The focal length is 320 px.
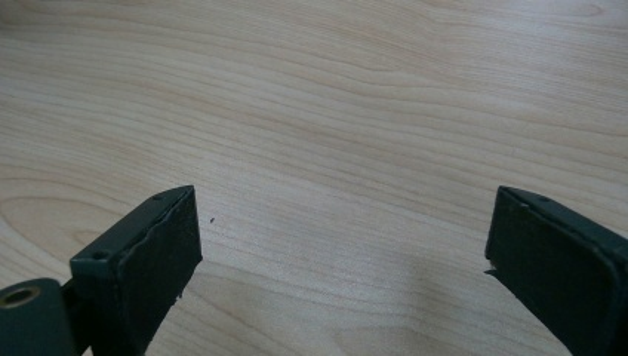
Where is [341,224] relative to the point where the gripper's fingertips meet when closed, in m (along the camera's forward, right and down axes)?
(0.014, 0.002, 0.012)

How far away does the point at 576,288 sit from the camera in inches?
2.45

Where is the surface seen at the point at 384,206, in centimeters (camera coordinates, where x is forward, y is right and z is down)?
(13.0, 2.9, 1.2)

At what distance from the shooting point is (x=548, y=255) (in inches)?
2.71

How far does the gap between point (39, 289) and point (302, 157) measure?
9.9cm

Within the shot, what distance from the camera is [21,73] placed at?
0.16 metres

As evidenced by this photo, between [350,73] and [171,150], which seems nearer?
[171,150]

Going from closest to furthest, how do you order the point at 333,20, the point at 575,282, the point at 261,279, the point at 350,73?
the point at 575,282, the point at 261,279, the point at 350,73, the point at 333,20

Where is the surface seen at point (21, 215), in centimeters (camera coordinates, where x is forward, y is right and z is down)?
(12.7, -11.6, 1.5)

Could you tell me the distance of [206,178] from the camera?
0.446 feet

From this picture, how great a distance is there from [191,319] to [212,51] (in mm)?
133

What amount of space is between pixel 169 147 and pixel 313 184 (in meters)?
0.07

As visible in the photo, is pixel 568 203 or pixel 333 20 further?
pixel 333 20

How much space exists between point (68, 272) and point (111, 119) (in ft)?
0.23

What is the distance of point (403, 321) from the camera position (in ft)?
0.36

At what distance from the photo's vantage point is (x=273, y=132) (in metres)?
0.15

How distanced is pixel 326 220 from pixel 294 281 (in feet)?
0.09

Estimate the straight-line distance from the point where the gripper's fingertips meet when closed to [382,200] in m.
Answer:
0.03

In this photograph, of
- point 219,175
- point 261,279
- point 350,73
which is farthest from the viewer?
point 350,73

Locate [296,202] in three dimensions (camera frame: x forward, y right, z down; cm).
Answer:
(13.1, -0.7, 1.0)

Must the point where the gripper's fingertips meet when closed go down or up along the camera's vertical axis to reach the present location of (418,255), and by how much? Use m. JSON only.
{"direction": "down", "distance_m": 0.023}

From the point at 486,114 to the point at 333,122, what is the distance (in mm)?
73

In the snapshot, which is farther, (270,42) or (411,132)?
(270,42)

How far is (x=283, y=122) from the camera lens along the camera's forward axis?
0.15 metres

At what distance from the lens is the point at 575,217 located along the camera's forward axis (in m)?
0.07

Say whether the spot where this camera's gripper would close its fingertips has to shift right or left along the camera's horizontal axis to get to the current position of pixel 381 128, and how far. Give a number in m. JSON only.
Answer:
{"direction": "right", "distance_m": 0.022}

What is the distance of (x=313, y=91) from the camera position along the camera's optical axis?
0.523 ft
